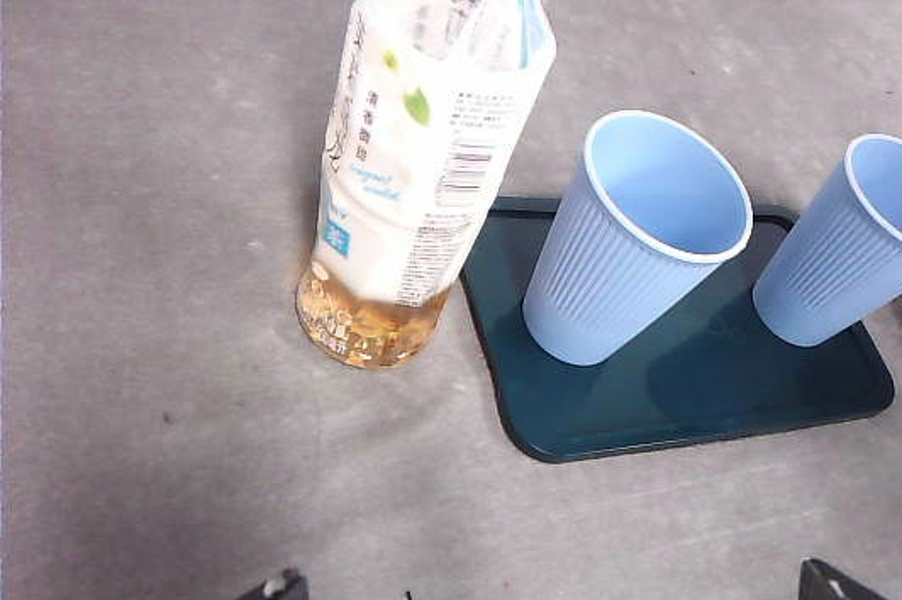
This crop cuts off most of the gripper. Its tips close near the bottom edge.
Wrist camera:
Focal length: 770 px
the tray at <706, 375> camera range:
435 mm
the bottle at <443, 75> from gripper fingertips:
166 mm
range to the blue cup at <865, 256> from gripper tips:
340 mm
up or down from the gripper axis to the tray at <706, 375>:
Down
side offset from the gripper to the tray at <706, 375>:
Right: 84 mm
